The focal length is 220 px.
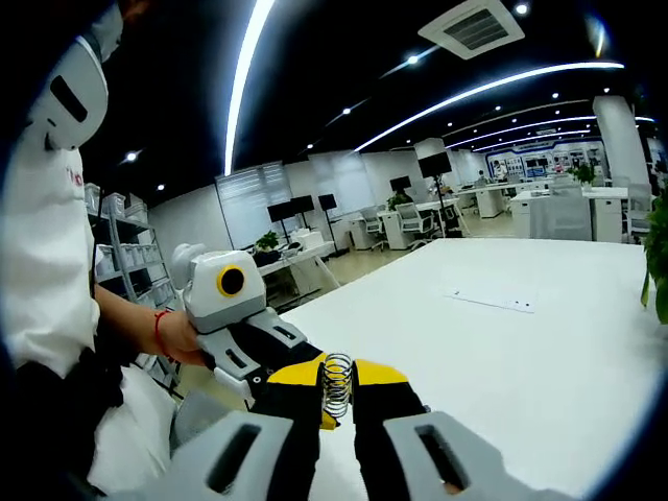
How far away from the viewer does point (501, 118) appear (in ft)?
12.424

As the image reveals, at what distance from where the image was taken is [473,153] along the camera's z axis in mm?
5773

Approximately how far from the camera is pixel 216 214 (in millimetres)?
4106

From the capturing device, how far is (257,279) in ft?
0.637

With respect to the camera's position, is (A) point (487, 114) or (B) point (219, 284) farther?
(A) point (487, 114)

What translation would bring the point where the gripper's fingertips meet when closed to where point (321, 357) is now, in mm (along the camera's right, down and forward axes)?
(-17, 15, 33)

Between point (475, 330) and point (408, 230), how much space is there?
3494mm

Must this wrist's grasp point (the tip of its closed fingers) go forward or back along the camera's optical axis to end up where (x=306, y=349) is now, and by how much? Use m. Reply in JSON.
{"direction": "forward", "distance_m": 0.045}

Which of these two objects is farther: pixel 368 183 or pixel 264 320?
pixel 368 183

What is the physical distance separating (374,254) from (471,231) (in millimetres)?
2064

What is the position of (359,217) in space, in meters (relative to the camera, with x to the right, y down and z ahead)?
(0.527, -1.018, 5.384)

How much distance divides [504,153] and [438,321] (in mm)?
7786

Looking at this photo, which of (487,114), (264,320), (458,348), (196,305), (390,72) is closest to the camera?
(196,305)

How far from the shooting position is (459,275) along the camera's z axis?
70.7 centimetres

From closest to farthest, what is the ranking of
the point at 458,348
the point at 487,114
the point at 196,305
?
the point at 196,305, the point at 458,348, the point at 487,114

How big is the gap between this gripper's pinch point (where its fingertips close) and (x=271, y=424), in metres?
0.080

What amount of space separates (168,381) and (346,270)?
10.488ft

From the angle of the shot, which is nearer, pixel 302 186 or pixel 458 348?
pixel 458 348

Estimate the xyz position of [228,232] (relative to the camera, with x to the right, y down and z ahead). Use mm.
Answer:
(-2332, -559, 4228)

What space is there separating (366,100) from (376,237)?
2.966m

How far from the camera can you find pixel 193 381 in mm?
1570

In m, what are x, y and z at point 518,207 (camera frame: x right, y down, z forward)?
(2.114, -0.605, 1.896)

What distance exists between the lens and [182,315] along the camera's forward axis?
0.185 m

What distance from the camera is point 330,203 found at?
4996 millimetres

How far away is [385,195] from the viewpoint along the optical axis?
5.838 metres

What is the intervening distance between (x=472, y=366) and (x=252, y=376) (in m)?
0.380

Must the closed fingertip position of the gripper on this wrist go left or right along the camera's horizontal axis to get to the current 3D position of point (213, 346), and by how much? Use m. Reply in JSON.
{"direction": "left", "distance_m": 0.107}
